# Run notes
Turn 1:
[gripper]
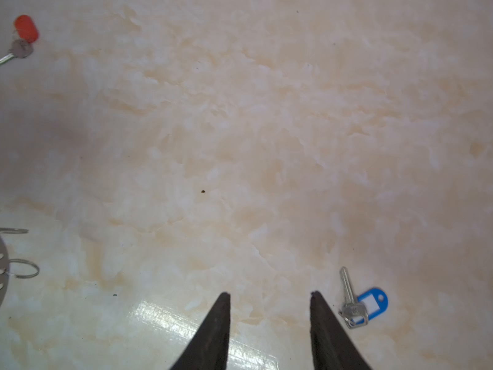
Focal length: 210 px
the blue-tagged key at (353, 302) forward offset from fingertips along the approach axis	0.08m
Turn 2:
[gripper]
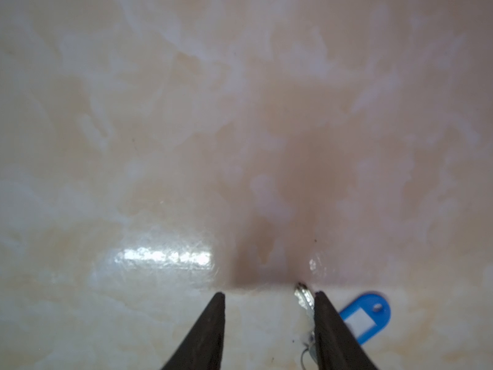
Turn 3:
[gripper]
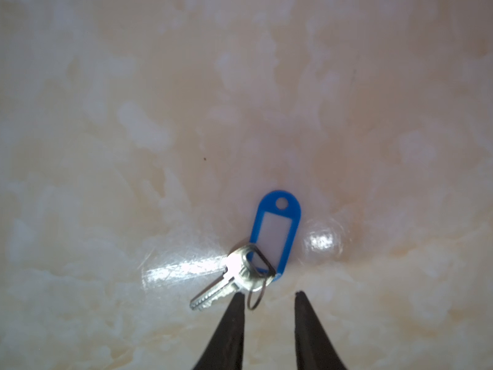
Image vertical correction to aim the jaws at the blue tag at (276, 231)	up
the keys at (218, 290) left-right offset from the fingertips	0.03m to the left
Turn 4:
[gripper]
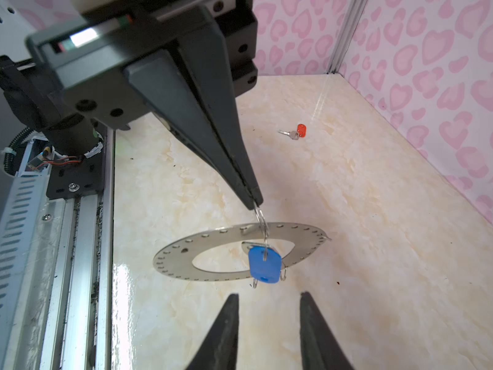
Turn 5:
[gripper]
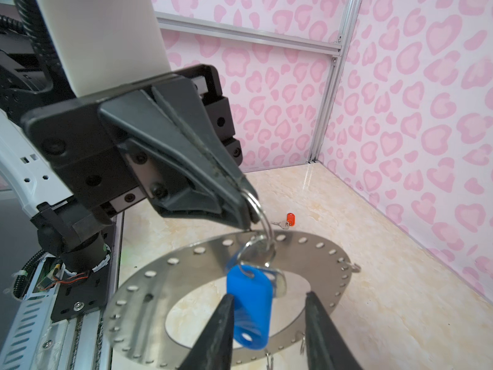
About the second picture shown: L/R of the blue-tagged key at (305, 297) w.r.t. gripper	right
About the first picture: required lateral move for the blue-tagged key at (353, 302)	right
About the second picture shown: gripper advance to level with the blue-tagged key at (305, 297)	0.01m
